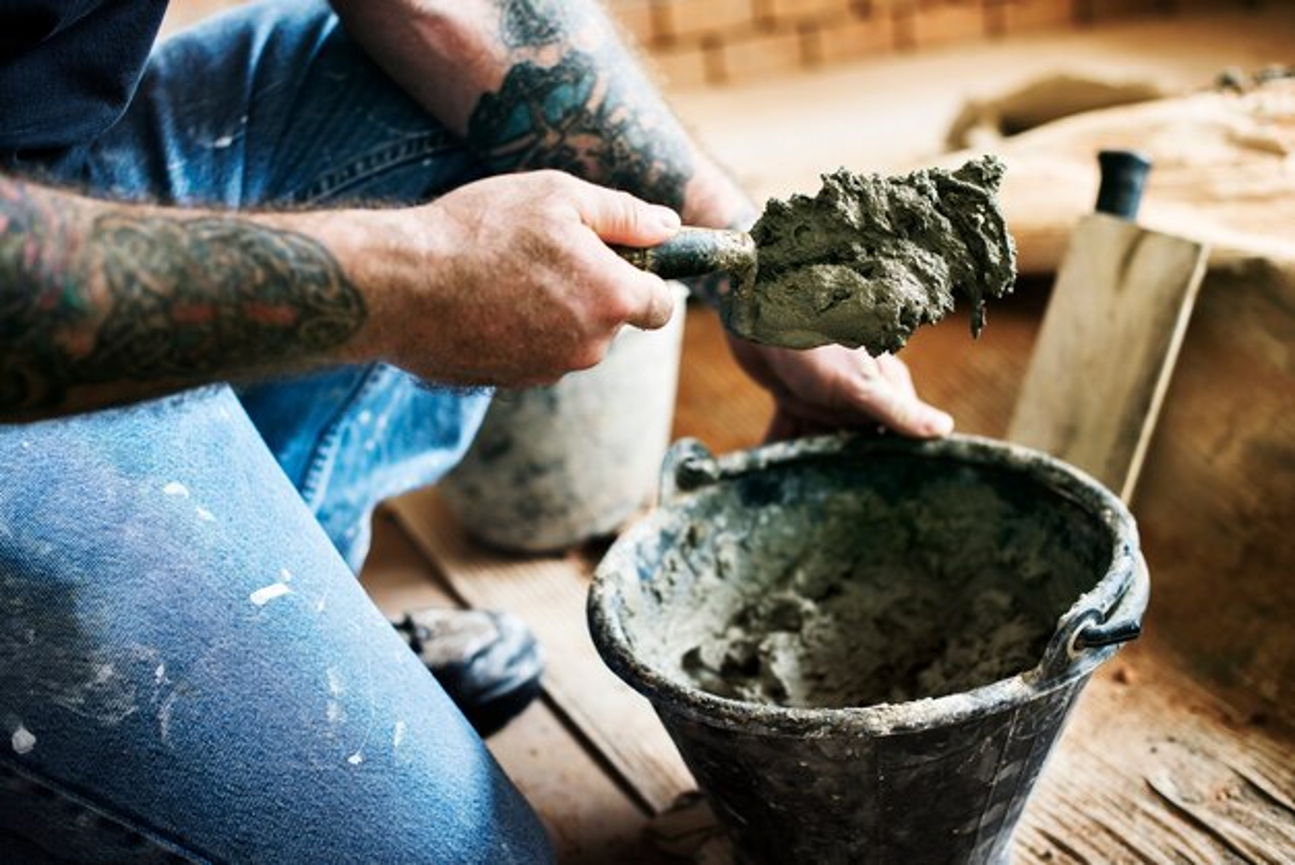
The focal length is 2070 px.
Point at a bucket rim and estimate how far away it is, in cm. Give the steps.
Location: (882, 714)
Edges: (588, 611), (1142, 570)
Size in the image = √((1142 − 588)² + (611 − 570)²) = 556 px
Actual size ≈ 28.1 cm
Distance from the camera = focal length × actual size ÷ size in the image = 2070 × 28.1 ÷ 556 = 104.6 cm
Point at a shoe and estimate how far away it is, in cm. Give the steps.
Location: (478, 661)
Edges: (406, 613), (530, 700)
Size in the image = √((530 − 406)² + (700 − 613)²) = 151 px
Actual size ≈ 9.7 cm
Distance from the camera = focal length × actual size ÷ size in the image = 2070 × 9.7 ÷ 151 = 133.0 cm
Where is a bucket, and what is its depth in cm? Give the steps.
Location: (574, 448)
Edges: (472, 534), (685, 315)
Size in the image = √((685 − 472)² + (534 − 315)²) = 305 px
Actual size ≈ 22.6 cm
Distance from the camera = focal length × actual size ÷ size in the image = 2070 × 22.6 ÷ 305 = 153.4 cm
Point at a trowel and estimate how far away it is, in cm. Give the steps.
Location: (853, 257)
Edges: (629, 261), (1010, 236)
Size in the image = √((1010 − 629)² + (261 − 236)²) = 382 px
Actual size ≈ 19.5 cm
Distance from the camera = focal length × actual size ÷ size in the image = 2070 × 19.5 ÷ 382 = 105.7 cm
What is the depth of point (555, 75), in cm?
118.5
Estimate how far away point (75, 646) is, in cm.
100.8
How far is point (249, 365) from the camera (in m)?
0.966
